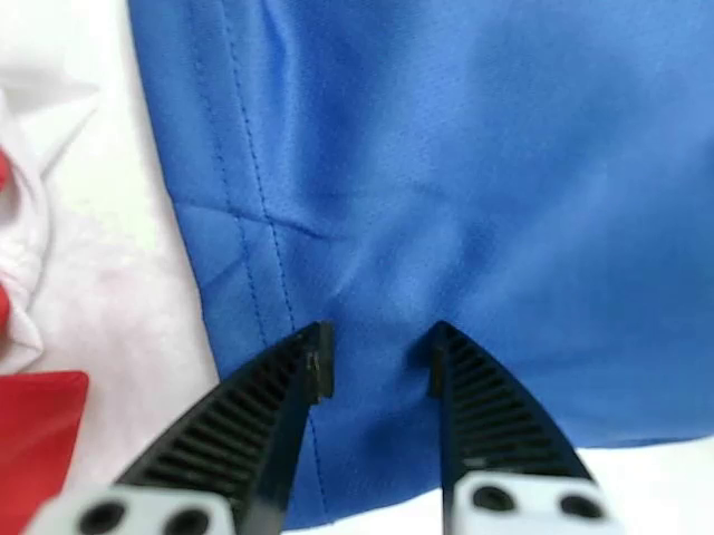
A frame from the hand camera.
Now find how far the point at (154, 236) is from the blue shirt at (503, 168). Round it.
It comes to 3in.
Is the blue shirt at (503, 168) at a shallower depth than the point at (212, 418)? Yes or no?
No
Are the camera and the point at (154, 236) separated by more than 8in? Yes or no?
No
